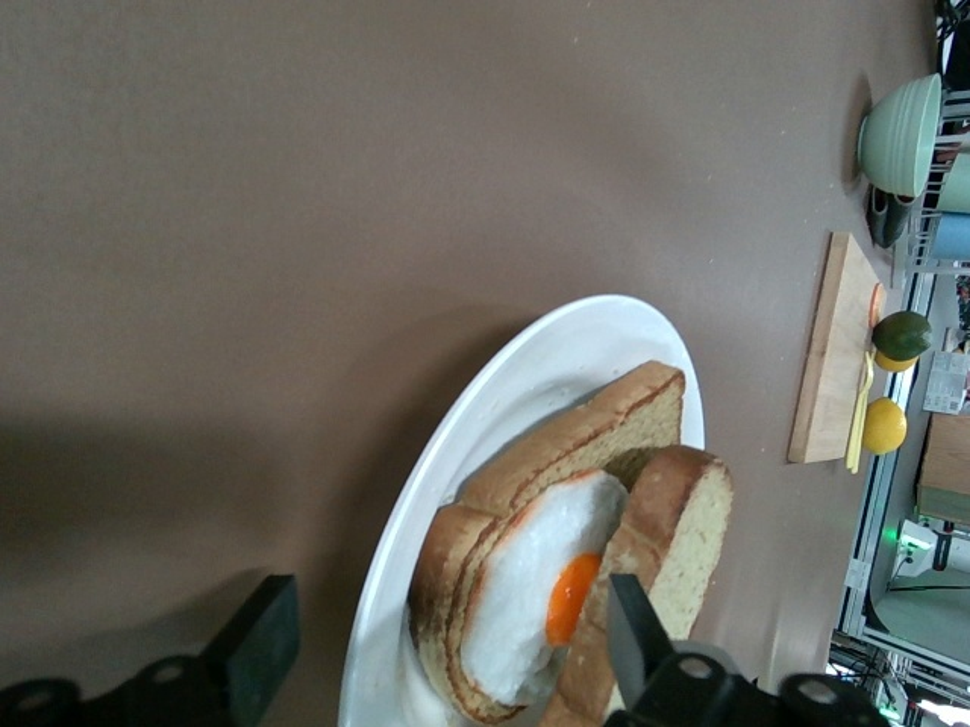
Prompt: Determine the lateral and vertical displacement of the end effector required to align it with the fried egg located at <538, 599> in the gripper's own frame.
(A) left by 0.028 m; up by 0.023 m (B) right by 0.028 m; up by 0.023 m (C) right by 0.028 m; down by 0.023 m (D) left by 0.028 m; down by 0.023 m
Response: C

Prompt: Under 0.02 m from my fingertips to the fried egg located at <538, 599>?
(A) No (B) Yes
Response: A

